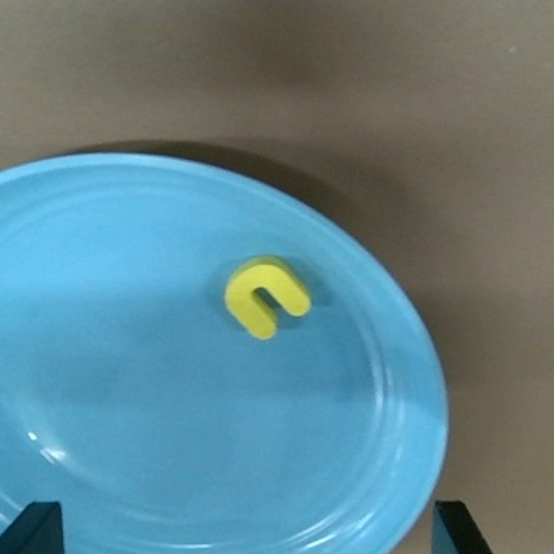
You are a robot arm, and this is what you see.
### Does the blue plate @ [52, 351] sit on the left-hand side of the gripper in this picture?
yep

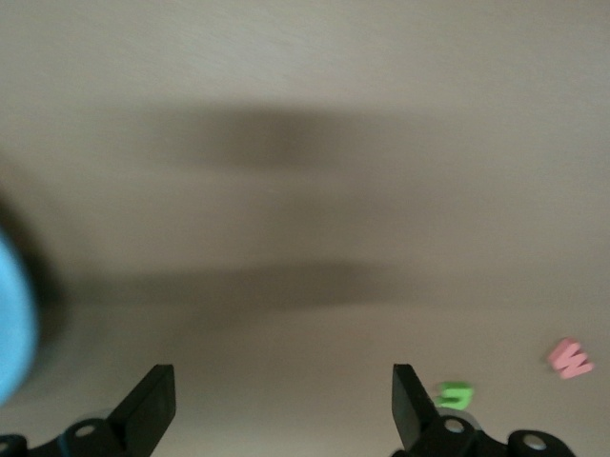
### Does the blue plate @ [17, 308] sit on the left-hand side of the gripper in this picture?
yep

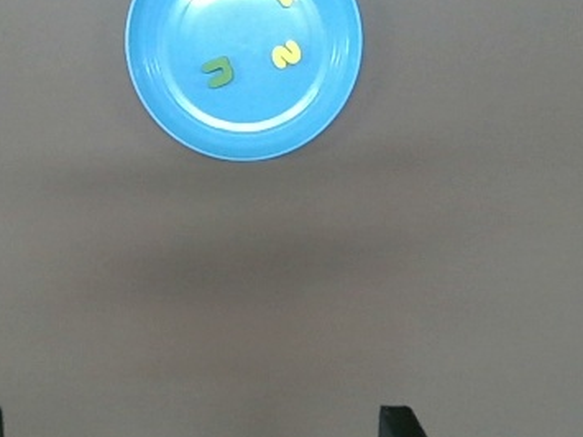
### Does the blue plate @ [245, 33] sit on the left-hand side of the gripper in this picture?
nope

